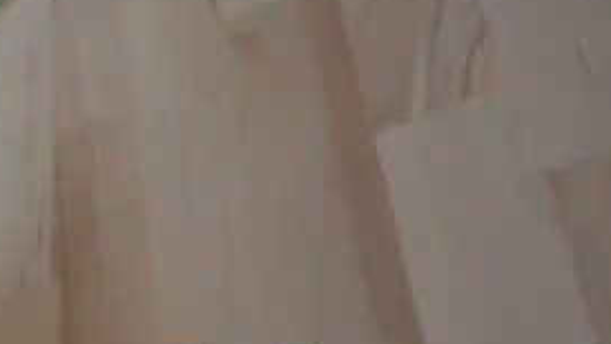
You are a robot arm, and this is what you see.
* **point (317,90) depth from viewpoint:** 28.0 centimeters
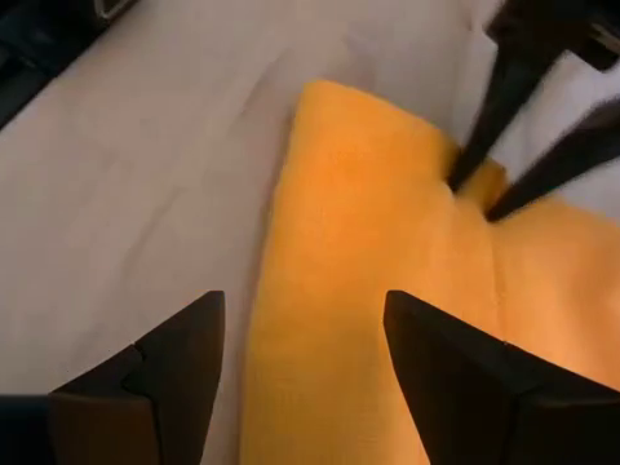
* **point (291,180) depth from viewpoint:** 15.7 centimeters
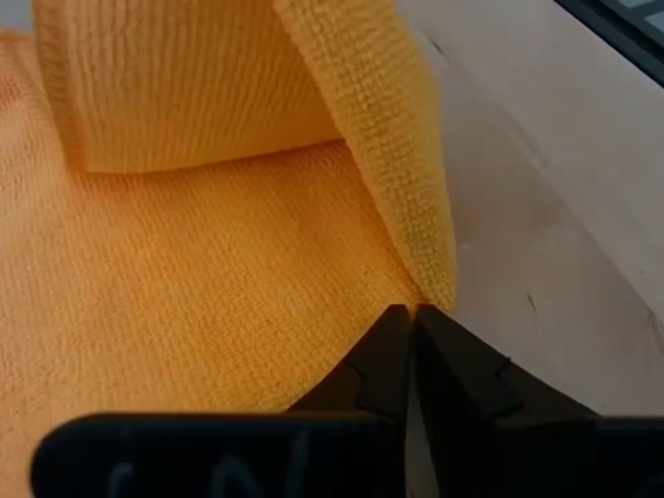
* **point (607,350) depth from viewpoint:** 9.6 centimeters
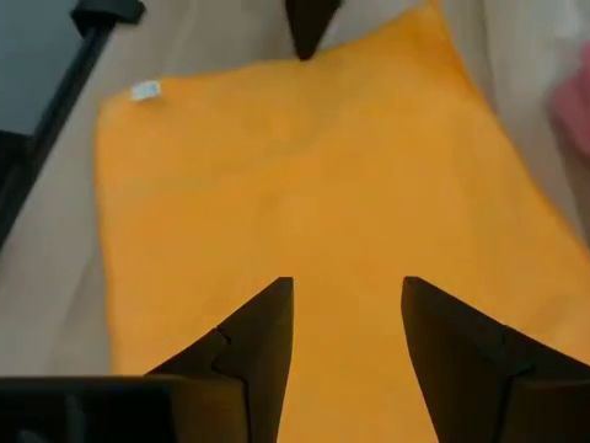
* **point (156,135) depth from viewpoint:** 30.3 centimeters
